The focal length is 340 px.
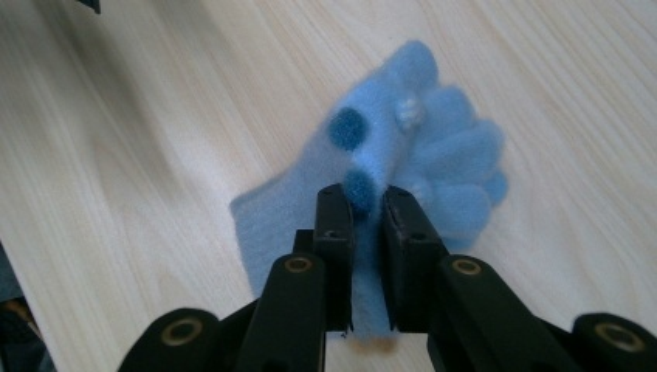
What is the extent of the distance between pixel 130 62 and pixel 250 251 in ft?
0.433

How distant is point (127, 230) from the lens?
0.180m

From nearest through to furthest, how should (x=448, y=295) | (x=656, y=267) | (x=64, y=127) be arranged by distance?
(x=448, y=295)
(x=656, y=267)
(x=64, y=127)

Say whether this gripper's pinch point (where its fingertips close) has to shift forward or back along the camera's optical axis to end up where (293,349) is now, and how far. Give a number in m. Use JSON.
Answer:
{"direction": "back", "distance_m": 0.065}

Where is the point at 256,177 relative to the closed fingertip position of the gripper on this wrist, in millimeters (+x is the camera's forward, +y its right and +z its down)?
(66, -47, -11)

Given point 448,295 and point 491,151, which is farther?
point 491,151

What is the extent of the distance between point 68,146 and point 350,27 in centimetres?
17.3

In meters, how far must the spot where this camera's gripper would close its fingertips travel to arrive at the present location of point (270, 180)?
0.077

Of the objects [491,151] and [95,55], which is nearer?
[491,151]

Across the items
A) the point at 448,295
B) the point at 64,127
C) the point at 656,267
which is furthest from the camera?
the point at 64,127

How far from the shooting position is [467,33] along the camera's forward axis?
0.598 ft

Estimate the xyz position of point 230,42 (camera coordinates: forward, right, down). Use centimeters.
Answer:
(19.2, -5.6, -8.2)

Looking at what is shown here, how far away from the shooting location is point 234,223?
0.577 ft

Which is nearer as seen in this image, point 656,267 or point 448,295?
point 448,295

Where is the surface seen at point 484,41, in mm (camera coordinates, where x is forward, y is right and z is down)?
(181, 84, -78)

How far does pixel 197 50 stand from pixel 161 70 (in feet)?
0.077

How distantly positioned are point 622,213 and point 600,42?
90 millimetres

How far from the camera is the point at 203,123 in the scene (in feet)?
0.609

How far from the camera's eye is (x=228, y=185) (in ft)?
0.589

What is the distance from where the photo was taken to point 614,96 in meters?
0.171

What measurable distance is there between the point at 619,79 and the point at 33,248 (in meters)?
0.322

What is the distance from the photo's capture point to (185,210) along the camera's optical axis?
0.179 m

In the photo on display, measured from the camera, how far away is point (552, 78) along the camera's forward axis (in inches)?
6.90

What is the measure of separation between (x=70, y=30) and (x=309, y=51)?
0.478 feet

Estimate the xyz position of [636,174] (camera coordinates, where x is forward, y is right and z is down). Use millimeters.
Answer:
(165, 152, -6)

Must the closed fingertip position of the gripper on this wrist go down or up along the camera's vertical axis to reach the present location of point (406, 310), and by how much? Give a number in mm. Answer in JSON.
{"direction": "down", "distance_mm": 19}

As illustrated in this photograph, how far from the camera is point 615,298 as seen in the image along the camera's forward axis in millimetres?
158
